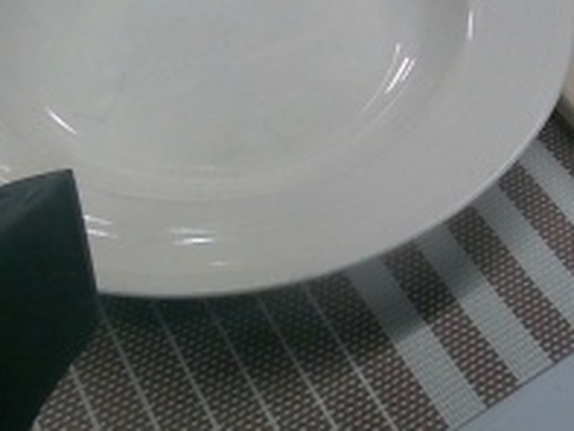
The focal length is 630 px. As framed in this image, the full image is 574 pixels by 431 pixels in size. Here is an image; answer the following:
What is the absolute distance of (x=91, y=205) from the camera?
162 mm

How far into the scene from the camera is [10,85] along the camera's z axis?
204 mm

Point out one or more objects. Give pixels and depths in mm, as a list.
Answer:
- white plate (185,77): 211 mm

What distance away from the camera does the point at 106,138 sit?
0.200 metres

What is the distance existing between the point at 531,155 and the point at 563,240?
0.103ft

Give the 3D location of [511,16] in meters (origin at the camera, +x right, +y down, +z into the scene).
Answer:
(0.067, -0.060, 0.185)

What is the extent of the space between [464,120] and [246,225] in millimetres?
66

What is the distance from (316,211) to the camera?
158mm

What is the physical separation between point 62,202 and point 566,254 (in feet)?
0.479

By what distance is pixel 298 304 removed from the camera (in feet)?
0.573

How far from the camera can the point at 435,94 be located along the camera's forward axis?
0.183 metres

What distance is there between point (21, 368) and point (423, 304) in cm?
11.9

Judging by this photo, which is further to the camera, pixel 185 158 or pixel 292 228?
pixel 185 158

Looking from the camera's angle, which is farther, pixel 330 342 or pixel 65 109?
pixel 65 109

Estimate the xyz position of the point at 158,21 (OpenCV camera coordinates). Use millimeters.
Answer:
(-42, -65, 223)

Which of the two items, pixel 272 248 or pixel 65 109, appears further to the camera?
pixel 65 109

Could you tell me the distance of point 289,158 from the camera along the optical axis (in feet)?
0.633

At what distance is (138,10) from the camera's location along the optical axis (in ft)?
0.739
